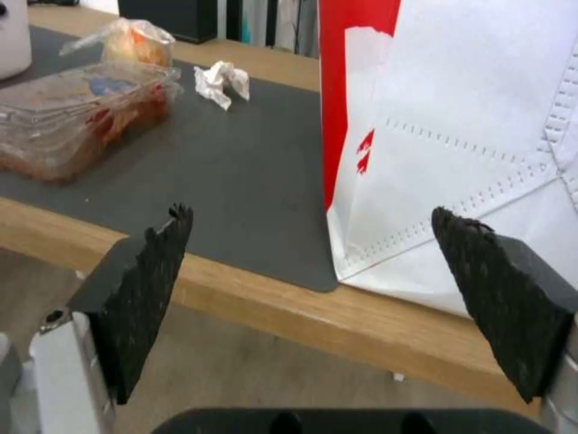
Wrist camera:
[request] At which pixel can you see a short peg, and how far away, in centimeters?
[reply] No short peg in view, so I can't say.
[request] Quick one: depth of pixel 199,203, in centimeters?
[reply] About 27.8 cm
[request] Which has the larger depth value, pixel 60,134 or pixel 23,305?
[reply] Pixel 23,305
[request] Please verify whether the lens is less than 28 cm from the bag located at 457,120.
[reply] Yes
